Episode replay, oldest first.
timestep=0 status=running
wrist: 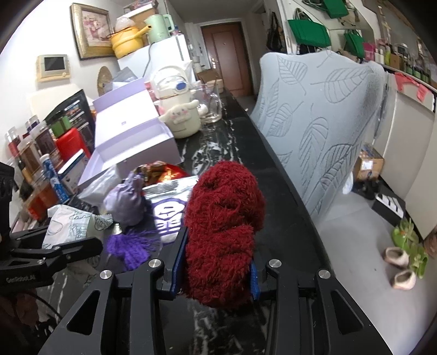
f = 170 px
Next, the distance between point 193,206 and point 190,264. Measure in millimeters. 42 millimetres
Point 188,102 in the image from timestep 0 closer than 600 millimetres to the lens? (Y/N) Y
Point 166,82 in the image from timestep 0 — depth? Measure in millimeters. 337 millimetres
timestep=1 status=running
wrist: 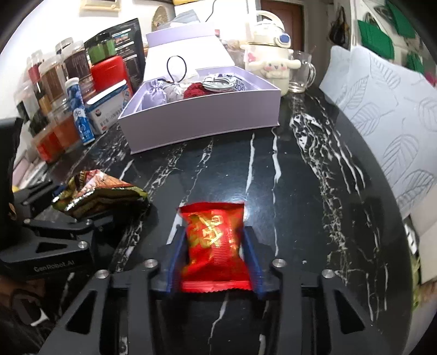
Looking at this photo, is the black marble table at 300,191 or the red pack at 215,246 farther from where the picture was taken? the black marble table
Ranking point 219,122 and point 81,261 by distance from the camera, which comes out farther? point 219,122
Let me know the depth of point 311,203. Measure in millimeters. 139 millimetres
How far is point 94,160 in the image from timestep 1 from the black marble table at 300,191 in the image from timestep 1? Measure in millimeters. 299 millimetres
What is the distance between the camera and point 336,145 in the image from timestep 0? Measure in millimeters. 236 millimetres
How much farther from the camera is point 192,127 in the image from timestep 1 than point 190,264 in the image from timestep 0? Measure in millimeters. 123 millimetres
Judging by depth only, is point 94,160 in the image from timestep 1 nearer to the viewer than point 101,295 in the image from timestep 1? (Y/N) N
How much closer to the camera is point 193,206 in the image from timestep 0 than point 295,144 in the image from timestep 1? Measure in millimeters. 82 millimetres
